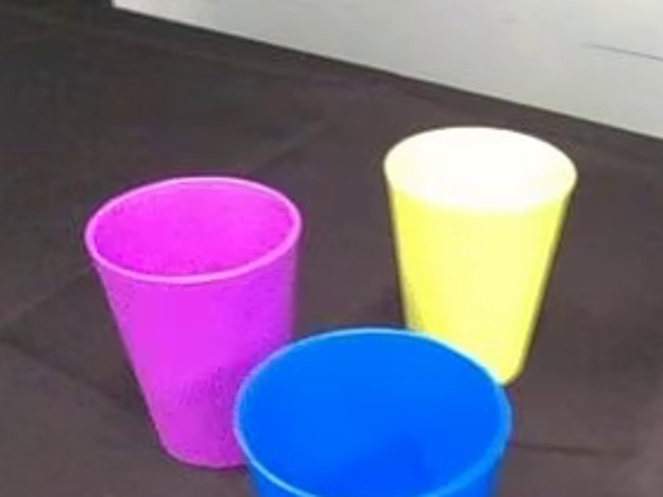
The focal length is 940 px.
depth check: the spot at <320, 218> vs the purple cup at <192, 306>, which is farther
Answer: the spot at <320, 218>
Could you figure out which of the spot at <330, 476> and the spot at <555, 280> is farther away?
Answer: the spot at <555, 280>
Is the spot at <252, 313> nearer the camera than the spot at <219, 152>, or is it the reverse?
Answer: the spot at <252, 313>
